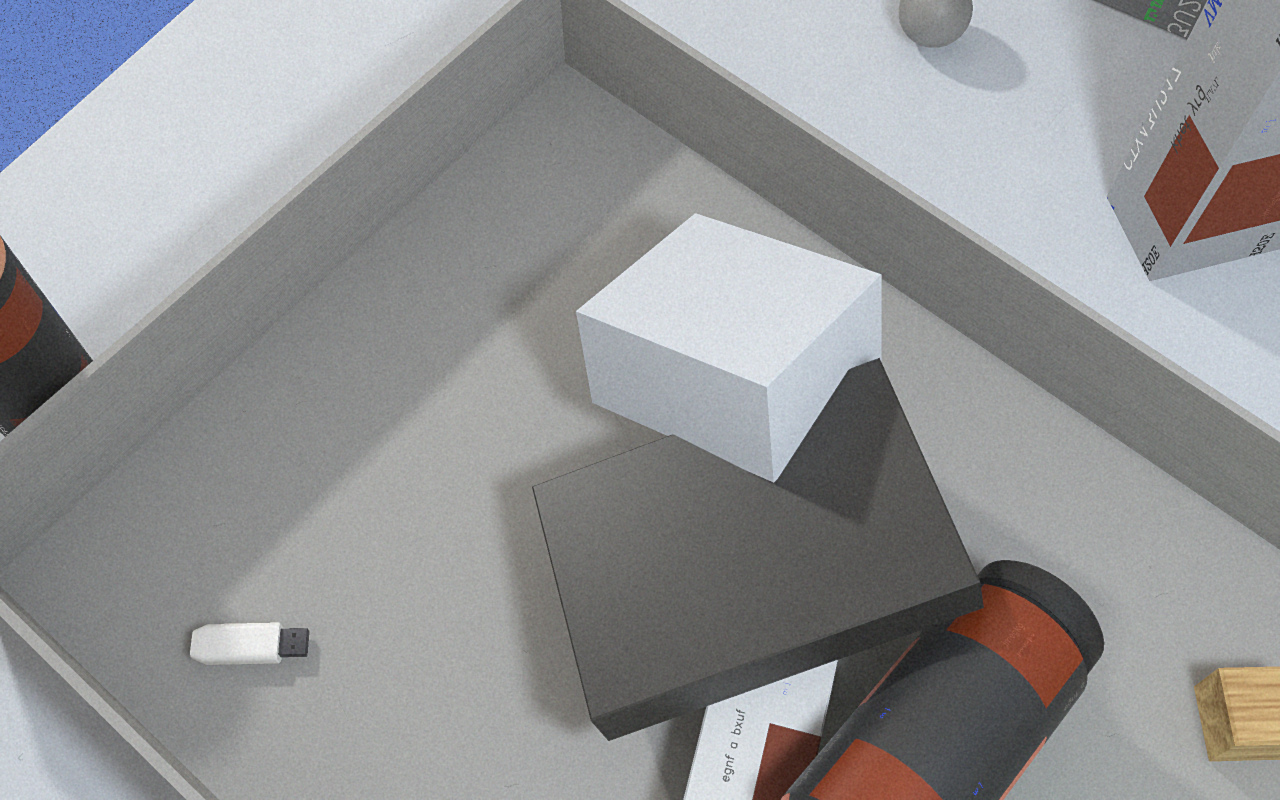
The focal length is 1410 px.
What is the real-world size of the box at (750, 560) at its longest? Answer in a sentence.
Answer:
It comes to about 6 inches.
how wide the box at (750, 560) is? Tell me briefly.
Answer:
Looks like 4 inches.
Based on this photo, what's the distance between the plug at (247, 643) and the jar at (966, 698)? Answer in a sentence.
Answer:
My estimate is 12 inches.
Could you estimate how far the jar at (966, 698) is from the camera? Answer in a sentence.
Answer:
It's 21 inches away.
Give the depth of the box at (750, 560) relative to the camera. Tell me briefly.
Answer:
22 inches, roughly.
